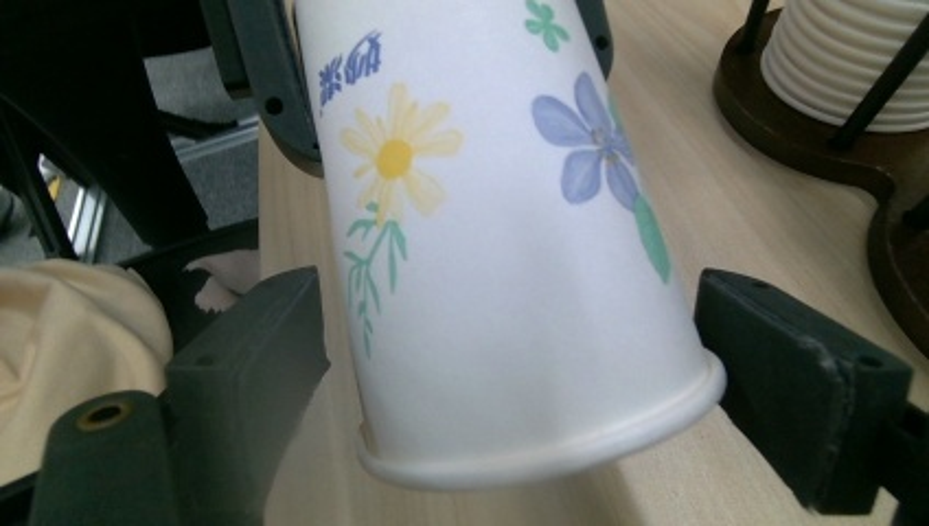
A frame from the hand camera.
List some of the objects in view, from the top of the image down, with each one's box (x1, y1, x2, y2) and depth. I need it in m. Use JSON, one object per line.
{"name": "white ribbed cup", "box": [760, 0, 929, 134], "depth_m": 0.170}
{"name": "dark wooden cup holder", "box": [714, 0, 929, 355], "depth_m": 0.168}
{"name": "black chair", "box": [0, 0, 259, 348], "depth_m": 0.329}
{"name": "beige cloth", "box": [0, 261, 173, 484], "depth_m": 0.214}

